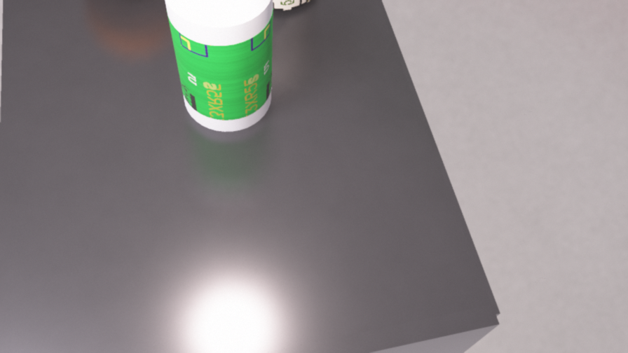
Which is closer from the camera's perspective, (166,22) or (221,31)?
(221,31)

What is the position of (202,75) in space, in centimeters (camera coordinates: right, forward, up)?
(-7.4, 40.0, 6.7)

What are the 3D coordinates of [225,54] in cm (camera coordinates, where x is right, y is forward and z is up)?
(-5.6, 37.9, 7.7)

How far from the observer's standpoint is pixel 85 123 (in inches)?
17.70

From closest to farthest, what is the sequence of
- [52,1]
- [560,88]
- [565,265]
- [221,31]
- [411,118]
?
[221,31] < [411,118] < [52,1] < [565,265] < [560,88]

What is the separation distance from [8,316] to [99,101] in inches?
6.70

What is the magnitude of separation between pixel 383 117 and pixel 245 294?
17.7cm

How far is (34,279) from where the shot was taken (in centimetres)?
39.0

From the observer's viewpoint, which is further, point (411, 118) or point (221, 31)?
point (411, 118)

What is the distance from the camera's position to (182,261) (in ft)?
1.321

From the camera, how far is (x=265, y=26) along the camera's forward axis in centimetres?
38.2

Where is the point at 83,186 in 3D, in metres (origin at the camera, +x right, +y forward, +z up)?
(-0.162, 0.424, -0.007)

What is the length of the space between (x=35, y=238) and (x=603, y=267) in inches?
38.95

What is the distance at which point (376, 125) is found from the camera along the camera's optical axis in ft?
1.536

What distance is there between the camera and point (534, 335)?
1.012 metres

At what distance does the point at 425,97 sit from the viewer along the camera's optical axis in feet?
4.072

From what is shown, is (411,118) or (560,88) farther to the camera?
(560,88)

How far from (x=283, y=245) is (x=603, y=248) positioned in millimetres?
886

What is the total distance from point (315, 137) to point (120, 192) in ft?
0.484

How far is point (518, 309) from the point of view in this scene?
1032mm

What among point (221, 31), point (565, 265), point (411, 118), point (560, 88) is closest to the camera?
point (221, 31)

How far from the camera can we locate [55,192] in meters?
0.421

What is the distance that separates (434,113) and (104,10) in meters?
0.832
